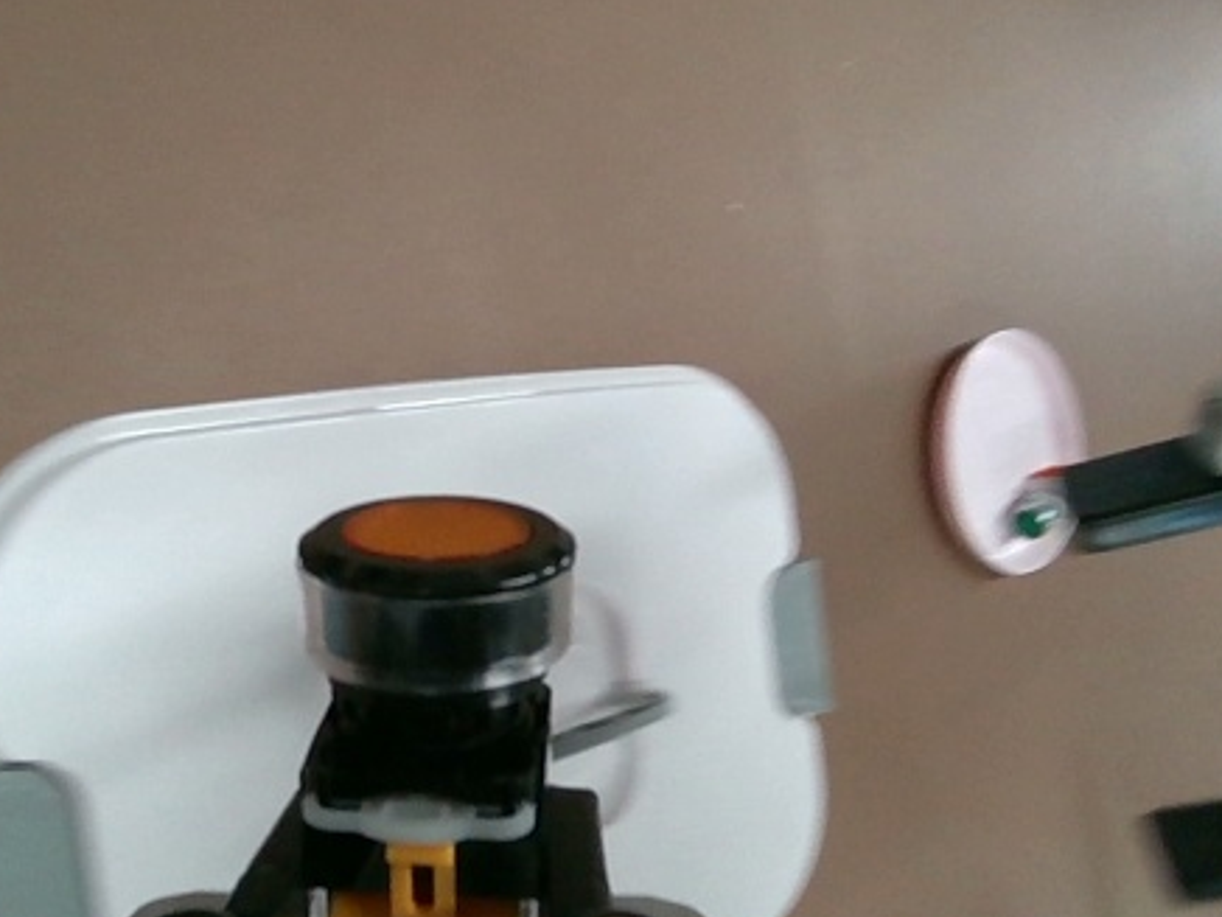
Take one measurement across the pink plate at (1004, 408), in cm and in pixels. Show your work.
Physical size ~ 18.1 cm
Edges: (1008, 332), (1008, 573)
Apparent size = 573 - 332 = 241 px
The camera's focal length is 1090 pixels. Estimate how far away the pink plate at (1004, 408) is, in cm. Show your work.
Distance from the camera = focal length * physical size / apparent size = 1090 * 18.1 / 241 = 81.9 cm
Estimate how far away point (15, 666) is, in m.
0.28
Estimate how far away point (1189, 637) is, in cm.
100.8
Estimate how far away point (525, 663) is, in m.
0.13
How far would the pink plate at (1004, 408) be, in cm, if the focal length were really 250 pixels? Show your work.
Distance from the camera = focal length * physical size / apparent size = 250 * 18.1 / 241 = 18.8 cm
